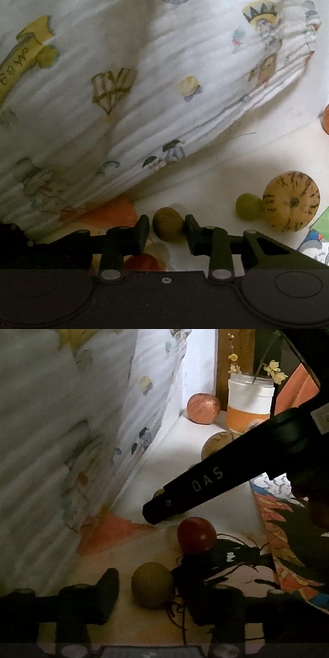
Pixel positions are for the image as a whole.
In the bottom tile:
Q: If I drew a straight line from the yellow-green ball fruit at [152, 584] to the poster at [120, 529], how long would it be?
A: A straight line from the yellow-green ball fruit at [152, 584] to the poster at [120, 529] would be 6.9 cm long.
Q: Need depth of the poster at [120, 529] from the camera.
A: The photo places the poster at [120, 529] at a depth of 20.3 cm.
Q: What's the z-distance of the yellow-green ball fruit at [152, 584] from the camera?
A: The yellow-green ball fruit at [152, 584] has a depth from the camera of 14.6 cm.
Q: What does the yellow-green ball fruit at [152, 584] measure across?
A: A grasp on the yellow-green ball fruit at [152, 584] requires a jaw opening of about 2.5 cm.
